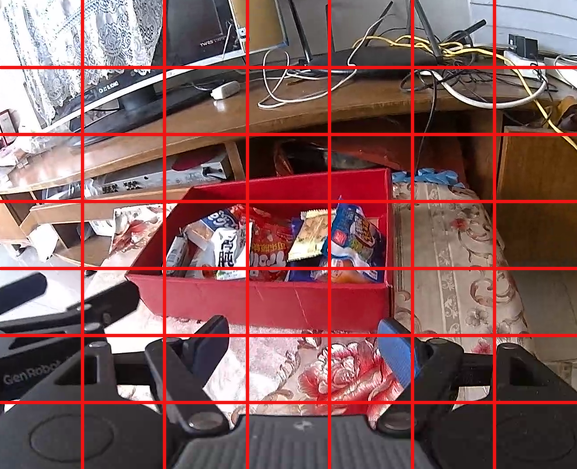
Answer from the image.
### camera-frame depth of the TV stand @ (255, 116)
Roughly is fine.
about 0.47 m

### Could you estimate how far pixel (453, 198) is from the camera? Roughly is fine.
about 0.40 m

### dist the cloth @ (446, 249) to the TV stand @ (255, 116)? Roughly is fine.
about 0.32 m

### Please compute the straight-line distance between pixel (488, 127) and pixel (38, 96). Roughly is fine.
about 1.14 m

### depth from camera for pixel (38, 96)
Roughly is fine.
about 0.72 m

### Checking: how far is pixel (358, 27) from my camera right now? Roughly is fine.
about 0.66 m

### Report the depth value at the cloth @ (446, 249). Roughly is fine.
about 0.35 m

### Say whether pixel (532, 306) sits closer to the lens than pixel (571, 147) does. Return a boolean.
false

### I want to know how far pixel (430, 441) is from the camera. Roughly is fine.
about 0.05 m

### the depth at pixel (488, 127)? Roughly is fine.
about 0.45 m

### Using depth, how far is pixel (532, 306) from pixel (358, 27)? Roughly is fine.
about 0.72 m

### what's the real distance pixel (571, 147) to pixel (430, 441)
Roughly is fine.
about 0.47 m

